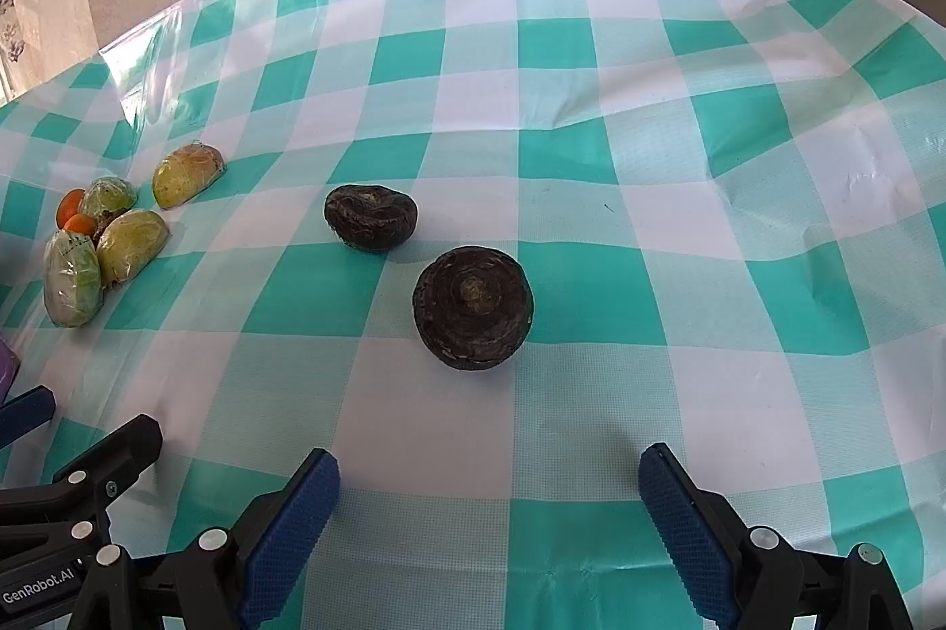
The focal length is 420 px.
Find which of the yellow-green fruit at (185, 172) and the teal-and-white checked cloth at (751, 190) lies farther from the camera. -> the yellow-green fruit
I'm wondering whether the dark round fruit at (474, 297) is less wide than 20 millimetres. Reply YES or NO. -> NO
